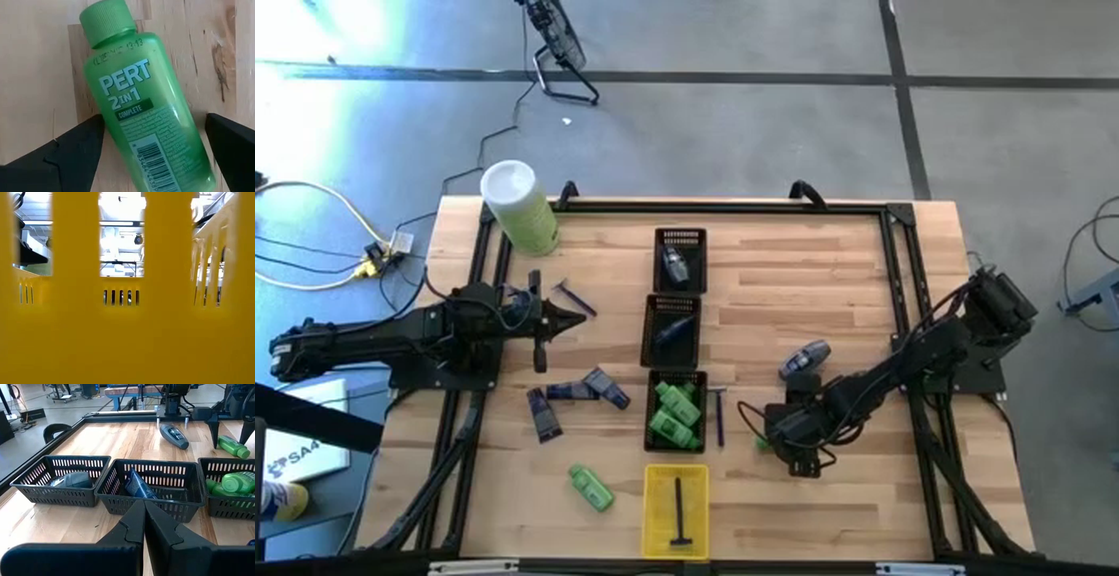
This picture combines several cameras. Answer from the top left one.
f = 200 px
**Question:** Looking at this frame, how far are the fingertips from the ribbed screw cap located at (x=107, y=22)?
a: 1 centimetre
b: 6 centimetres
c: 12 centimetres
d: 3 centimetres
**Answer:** b

